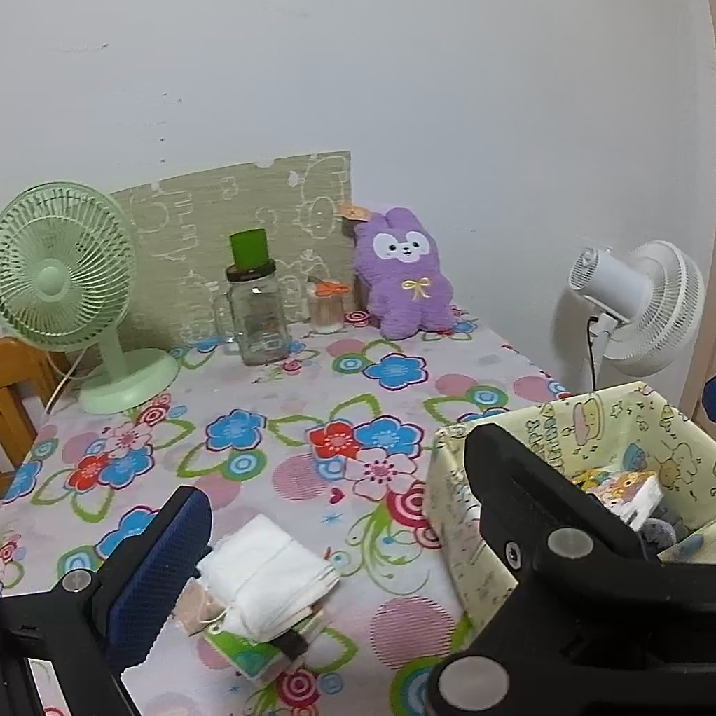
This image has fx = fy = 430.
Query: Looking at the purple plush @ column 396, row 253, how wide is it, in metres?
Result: 0.115 m
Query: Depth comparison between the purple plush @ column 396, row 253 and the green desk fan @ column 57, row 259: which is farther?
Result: The purple plush
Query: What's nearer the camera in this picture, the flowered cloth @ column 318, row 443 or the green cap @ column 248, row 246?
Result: The flowered cloth
